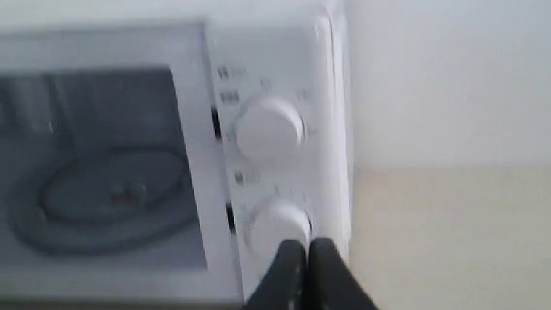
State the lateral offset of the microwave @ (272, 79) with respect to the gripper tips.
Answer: Looks like 22 mm to the left.
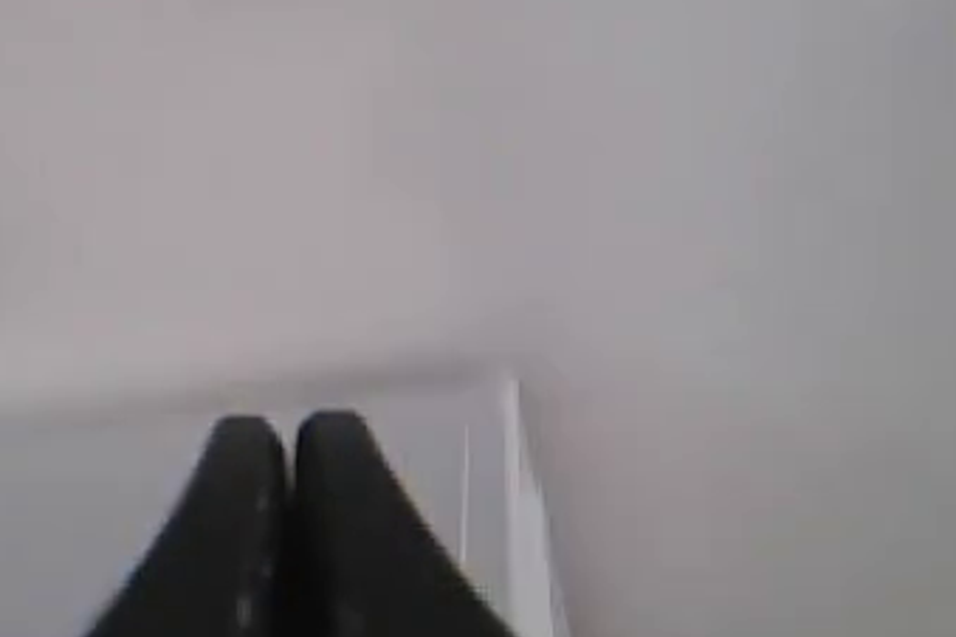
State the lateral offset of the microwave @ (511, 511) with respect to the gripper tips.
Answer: Looks like 82 mm to the right.
